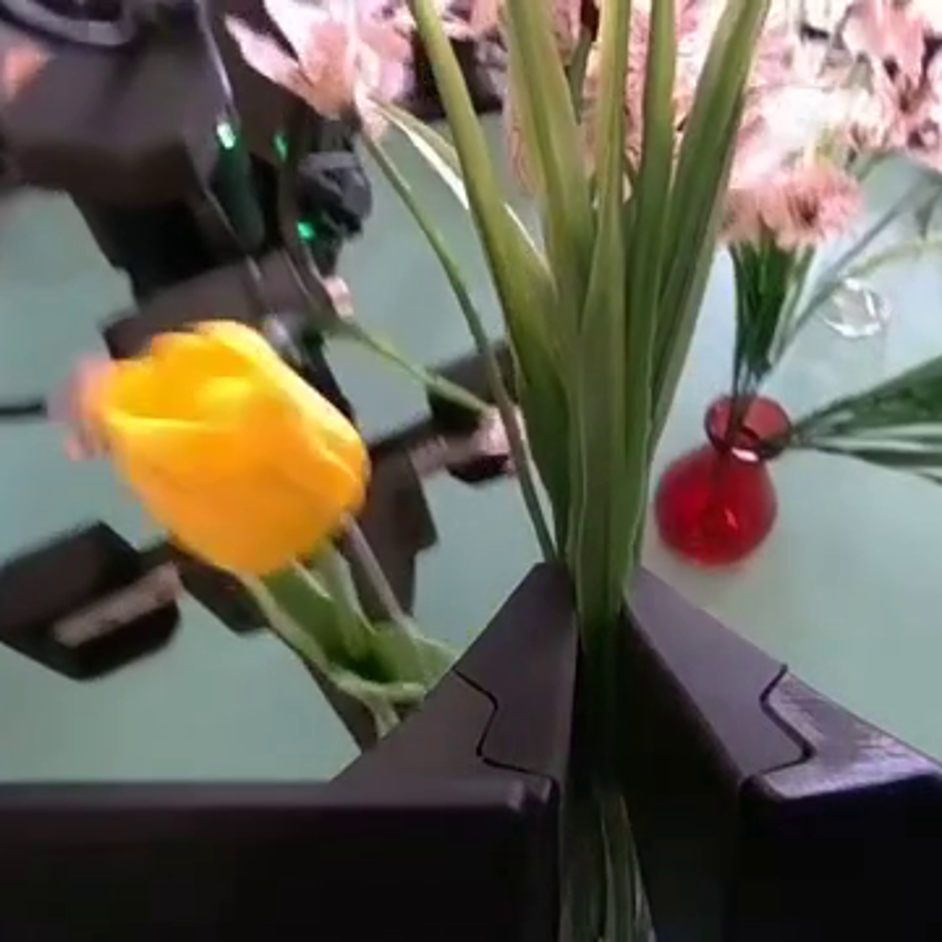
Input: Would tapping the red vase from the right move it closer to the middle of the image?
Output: Yes.
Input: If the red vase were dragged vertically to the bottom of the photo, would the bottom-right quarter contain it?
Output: Yes.
